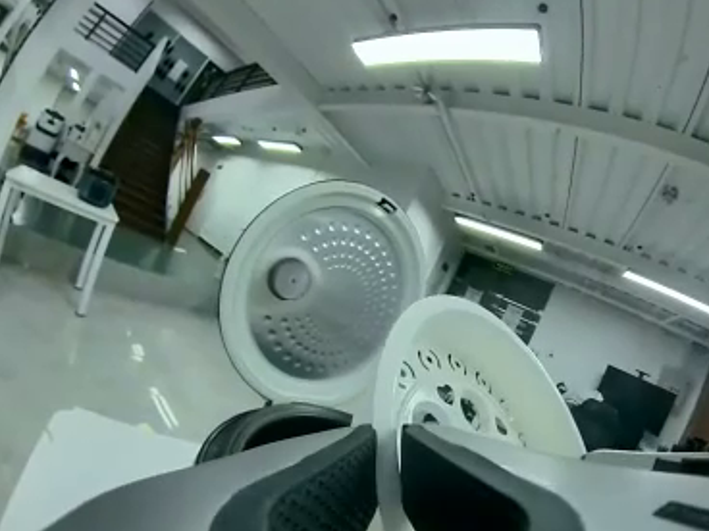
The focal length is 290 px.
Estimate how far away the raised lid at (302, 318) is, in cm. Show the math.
Real size ≈ 25.8 cm
Endpoints: (261, 396), (372, 187)
Apparent size = √((372 − 261)² + (396 − 187)²) = 237 px
Depth = focal length × real size ÷ apparent size = 290 × 25.8 ÷ 237 = 31.6 cm
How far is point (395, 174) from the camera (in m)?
3.737
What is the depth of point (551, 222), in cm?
334.7
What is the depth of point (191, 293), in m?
2.743
